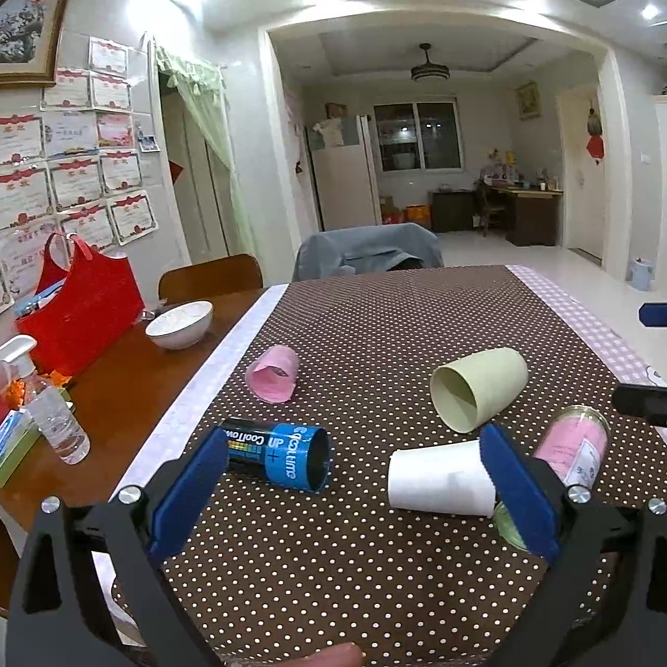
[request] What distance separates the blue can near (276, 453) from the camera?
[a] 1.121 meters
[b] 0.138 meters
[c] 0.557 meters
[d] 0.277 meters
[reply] [d]
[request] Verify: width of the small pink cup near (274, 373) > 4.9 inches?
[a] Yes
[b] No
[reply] [b]
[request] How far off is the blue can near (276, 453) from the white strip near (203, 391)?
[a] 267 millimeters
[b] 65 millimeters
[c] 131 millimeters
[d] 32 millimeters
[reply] [a]
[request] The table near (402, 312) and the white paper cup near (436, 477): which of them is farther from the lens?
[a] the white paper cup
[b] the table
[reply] [b]
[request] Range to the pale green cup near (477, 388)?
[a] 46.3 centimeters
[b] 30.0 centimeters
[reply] [b]
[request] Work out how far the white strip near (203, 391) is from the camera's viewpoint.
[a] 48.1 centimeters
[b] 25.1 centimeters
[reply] [a]
